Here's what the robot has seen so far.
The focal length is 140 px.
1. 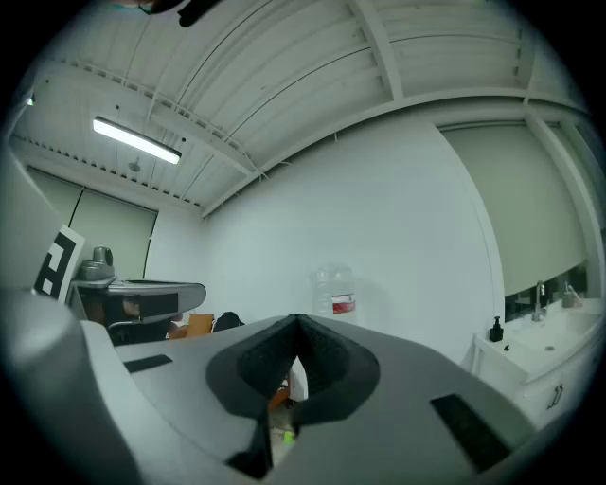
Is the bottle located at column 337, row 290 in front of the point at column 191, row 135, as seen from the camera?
yes

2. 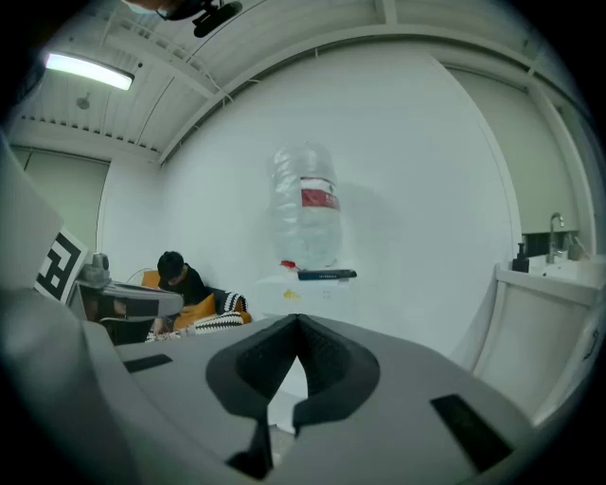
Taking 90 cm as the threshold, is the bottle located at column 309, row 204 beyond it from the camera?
no

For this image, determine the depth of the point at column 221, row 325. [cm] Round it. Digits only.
65

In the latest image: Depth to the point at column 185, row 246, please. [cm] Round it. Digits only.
131

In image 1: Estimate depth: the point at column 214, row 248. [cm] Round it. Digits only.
236

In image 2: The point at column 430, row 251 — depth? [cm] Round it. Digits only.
48

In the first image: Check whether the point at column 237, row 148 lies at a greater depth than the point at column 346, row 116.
yes

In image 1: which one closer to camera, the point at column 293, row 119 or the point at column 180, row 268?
point at column 293, row 119

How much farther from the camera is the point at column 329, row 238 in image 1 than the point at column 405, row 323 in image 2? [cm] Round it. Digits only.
64

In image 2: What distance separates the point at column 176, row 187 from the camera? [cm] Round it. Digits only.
155

